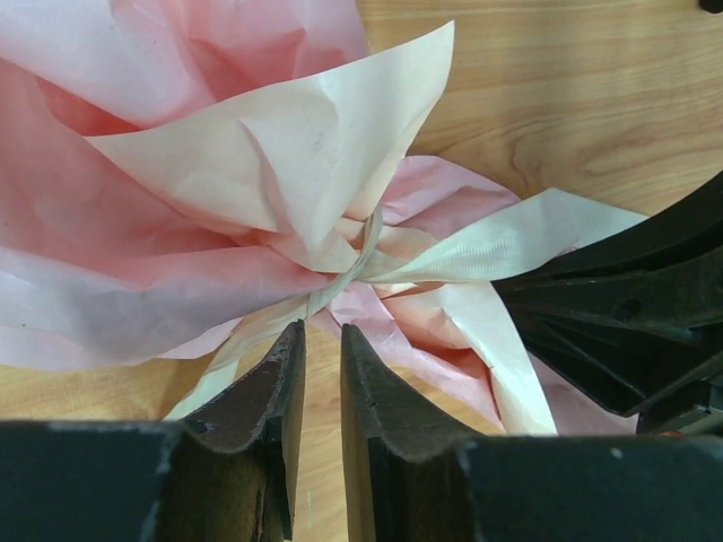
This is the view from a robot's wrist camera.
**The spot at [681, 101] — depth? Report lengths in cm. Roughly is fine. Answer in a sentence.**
The spot at [681, 101] has a depth from the camera of 26cm.

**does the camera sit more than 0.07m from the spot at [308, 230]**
Yep

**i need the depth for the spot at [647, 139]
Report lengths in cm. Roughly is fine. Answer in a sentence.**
In camera coordinates, the spot at [647, 139] has a depth of 26cm.

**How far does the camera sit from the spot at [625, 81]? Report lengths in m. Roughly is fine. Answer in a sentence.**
In camera coordinates, the spot at [625, 81] has a depth of 0.24m.

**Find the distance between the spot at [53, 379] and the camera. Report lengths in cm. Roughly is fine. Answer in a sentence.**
The distance from the camera to the spot at [53, 379] is 18cm.

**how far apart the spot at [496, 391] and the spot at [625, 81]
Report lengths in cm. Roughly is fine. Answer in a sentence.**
The Euclidean distance from the spot at [496, 391] to the spot at [625, 81] measures 17cm.

